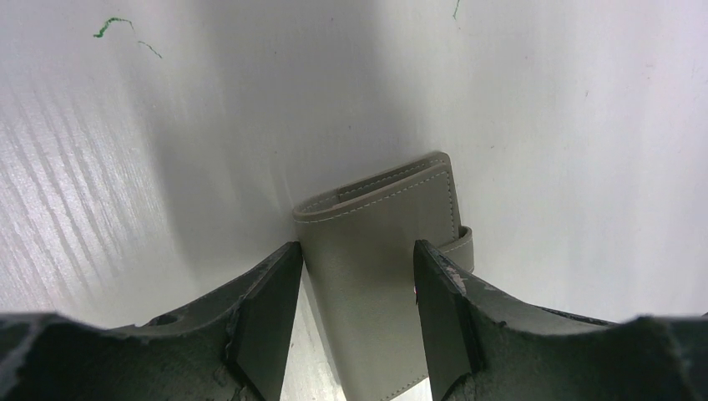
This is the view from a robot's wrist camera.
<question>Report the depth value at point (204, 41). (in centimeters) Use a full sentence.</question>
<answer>The depth of point (204, 41) is 11.8 cm.</answer>
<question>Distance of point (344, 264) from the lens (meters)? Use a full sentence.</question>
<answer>Point (344, 264) sits 0.144 m from the camera.</answer>
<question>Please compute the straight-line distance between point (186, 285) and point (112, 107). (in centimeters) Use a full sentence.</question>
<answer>Taking depth into account, point (186, 285) and point (112, 107) are 6.6 cm apart.</answer>
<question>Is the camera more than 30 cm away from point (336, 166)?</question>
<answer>No.</answer>
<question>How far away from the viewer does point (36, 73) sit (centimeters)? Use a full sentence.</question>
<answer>The range from the camera to point (36, 73) is 10.2 cm.</answer>
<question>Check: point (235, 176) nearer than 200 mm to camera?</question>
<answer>Yes.</answer>
